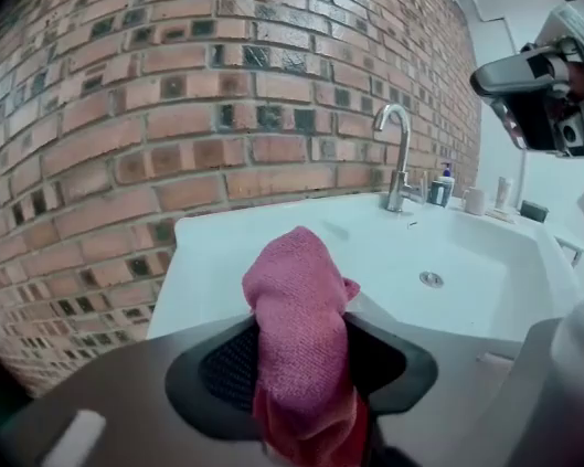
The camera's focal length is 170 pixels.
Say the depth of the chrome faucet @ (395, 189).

383 millimetres

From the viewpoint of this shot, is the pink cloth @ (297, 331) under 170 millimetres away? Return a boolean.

true

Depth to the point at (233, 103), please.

240 millimetres

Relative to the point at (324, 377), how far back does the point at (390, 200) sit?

330 millimetres

